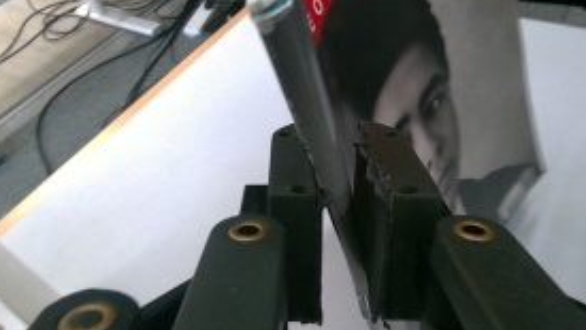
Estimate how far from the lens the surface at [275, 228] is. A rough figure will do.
8cm

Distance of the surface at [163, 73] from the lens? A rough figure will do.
171cm

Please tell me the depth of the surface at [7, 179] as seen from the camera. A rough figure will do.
148cm

